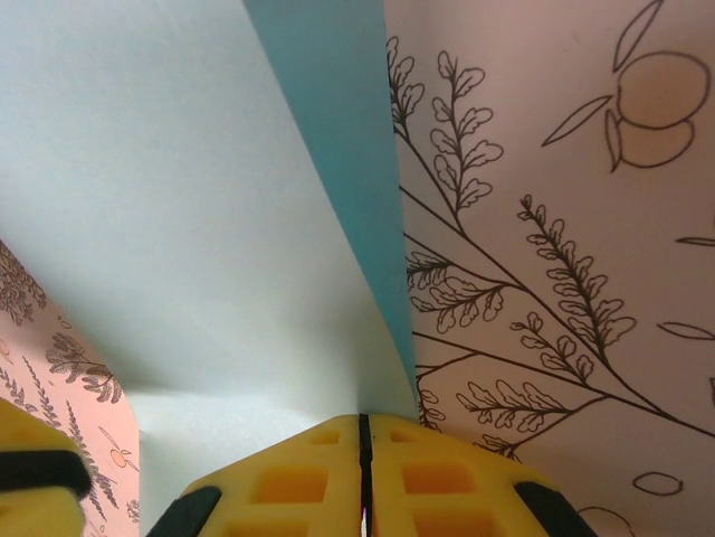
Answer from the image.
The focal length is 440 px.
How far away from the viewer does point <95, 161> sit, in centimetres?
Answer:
The depth is 10.7 centimetres.
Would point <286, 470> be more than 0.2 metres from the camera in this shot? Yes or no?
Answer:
no
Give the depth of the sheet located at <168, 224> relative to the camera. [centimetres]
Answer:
Roughly 10.2 centimetres from the viewpoint.
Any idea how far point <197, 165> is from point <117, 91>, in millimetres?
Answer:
Approximately 24 millimetres.
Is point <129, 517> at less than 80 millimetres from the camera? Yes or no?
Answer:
no
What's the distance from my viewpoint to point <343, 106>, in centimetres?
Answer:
Close to 7.2 centimetres.
